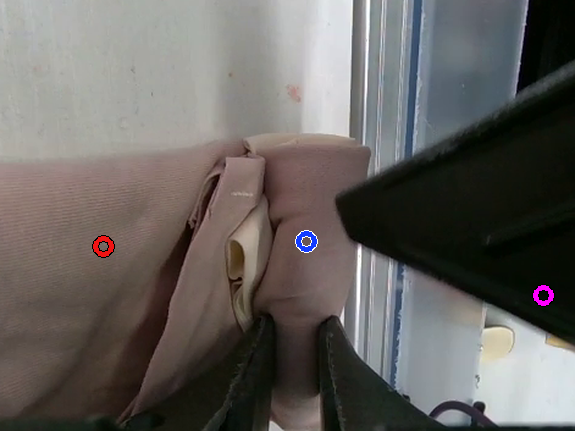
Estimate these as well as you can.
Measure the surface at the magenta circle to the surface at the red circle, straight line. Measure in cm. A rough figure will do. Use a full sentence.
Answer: The estimated distance from the surface at the red circle to the surface at the magenta circle is 9 cm.
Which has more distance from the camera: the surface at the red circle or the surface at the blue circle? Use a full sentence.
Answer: Between the surface at the blue circle and the surface at the red circle, the greater distance from the camera belongs to the surface at the blue circle.
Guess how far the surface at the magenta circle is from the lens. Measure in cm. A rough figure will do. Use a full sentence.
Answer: The surface at the magenta circle lies at roughly 9 cm from the camera.
